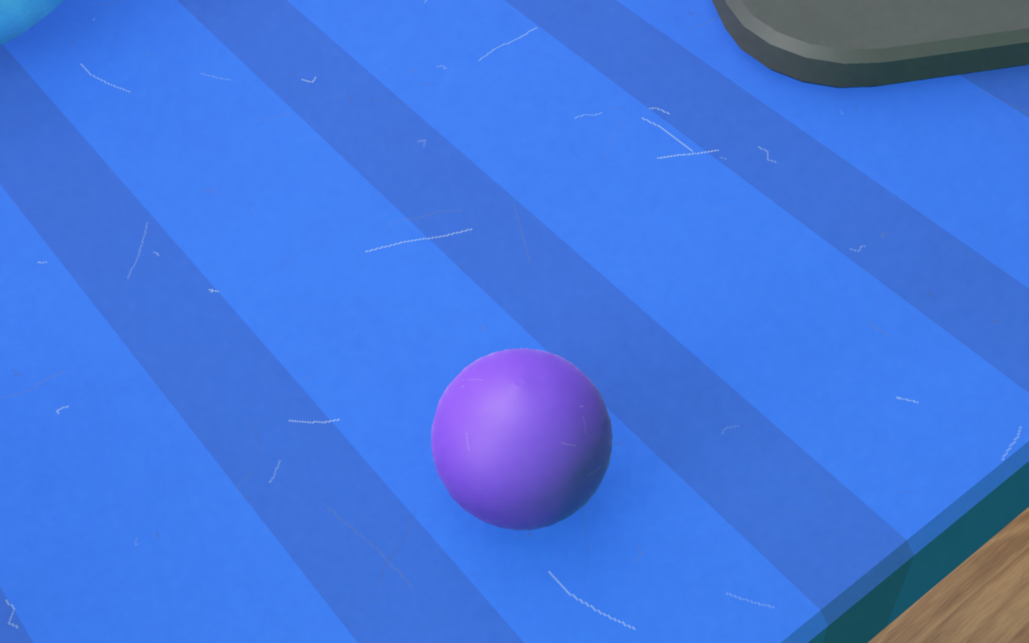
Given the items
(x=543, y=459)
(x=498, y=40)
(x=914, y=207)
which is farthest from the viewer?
(x=498, y=40)

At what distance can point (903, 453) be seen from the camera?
21.8 cm

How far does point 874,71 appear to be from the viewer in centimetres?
27.3

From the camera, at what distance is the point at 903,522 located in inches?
8.24

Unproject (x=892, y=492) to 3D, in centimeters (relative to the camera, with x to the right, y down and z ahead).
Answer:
(6.1, 2.7, 21.3)

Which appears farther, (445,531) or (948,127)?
(948,127)

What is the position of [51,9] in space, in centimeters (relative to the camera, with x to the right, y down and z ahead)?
(-9.9, -6.7, 28.3)

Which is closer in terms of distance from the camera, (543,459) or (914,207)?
(543,459)

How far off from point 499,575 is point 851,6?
0.489 ft

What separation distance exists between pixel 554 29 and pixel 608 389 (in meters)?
0.10

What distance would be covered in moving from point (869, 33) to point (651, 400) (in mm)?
100

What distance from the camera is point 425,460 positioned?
21.9 centimetres

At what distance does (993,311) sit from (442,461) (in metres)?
0.11

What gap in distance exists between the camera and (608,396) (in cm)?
22.7

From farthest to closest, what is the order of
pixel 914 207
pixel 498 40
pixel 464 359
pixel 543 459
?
pixel 498 40, pixel 914 207, pixel 464 359, pixel 543 459

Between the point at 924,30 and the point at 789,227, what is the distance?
5.8cm

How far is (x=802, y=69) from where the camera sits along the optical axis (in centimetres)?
27.5

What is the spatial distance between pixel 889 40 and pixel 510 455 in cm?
13.6

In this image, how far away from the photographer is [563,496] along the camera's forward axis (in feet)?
0.64

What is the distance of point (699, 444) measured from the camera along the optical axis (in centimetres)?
22.0

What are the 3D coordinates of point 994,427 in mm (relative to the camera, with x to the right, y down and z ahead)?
(80, 18, 221)

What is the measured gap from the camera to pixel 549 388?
0.19 metres
